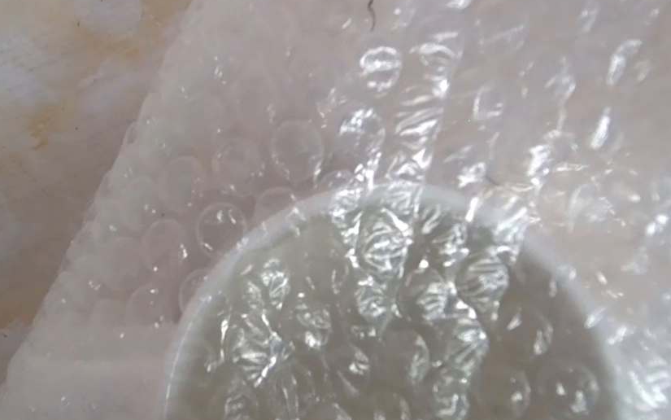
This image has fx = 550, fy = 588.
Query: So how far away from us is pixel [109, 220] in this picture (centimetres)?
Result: 17.1cm
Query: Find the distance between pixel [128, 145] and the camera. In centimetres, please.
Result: 17.3cm
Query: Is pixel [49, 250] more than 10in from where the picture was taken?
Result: No
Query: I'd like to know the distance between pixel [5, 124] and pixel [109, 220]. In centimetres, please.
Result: 4.7cm
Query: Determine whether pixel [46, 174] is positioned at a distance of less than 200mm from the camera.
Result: Yes
